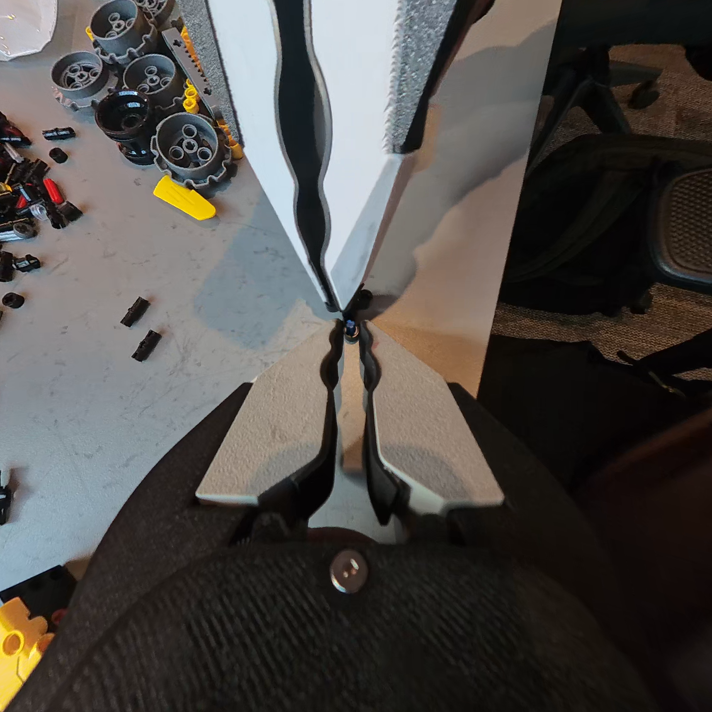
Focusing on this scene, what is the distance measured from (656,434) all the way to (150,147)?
33.3 centimetres

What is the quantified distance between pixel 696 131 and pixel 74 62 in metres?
1.548

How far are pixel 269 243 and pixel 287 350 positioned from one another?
2.40 inches

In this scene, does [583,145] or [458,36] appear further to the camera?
[583,145]

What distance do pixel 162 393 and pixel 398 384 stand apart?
0.120m

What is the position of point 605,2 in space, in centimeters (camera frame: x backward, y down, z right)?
(-50.0, -56.8, 39.9)

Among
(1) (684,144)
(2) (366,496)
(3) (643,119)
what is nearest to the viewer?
(2) (366,496)

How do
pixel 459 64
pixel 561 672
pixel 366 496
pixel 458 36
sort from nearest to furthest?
pixel 561 672 < pixel 458 36 < pixel 366 496 < pixel 459 64

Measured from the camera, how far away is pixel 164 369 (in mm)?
152

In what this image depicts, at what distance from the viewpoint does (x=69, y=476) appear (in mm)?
141

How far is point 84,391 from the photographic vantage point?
0.150 metres

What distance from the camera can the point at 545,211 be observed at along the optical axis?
56.2cm

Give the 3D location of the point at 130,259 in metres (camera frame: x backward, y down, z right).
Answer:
(-0.165, -0.052, -0.121)

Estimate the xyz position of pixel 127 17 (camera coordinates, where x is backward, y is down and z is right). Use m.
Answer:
(-0.182, -0.202, -0.136)

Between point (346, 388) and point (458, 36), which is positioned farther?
point (346, 388)

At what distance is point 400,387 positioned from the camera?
3.68 inches

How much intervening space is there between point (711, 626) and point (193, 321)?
0.255 m

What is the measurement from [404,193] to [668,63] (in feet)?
5.126

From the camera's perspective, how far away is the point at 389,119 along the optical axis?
7.8 cm

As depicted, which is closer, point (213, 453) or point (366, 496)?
point (213, 453)

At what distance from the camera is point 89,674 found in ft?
0.131

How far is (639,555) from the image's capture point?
0.157 metres

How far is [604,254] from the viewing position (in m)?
0.575
